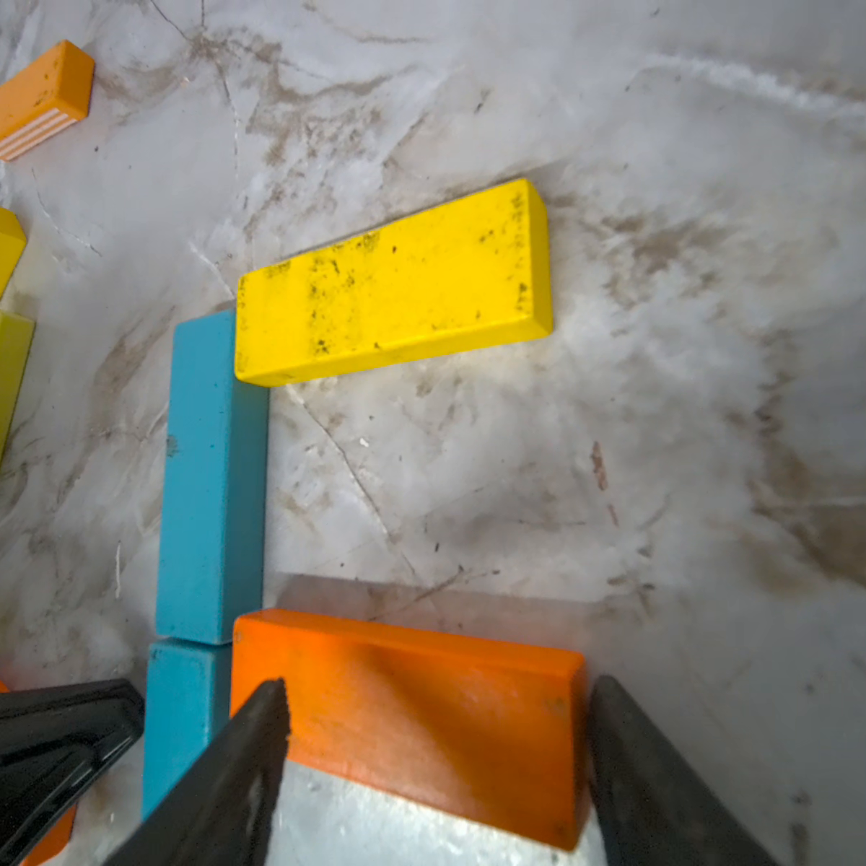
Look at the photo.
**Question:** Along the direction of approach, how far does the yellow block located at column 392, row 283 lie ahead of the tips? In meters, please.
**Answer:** Approximately 0.055 meters

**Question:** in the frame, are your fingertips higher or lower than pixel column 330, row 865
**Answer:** Higher

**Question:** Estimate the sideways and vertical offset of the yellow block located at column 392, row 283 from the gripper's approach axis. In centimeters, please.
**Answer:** Left 1.2 centimeters and up 6.5 centimeters

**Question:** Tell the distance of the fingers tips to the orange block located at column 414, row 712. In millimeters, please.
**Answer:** Approximately 8 millimeters

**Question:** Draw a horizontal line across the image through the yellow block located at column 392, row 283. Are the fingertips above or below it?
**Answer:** Below

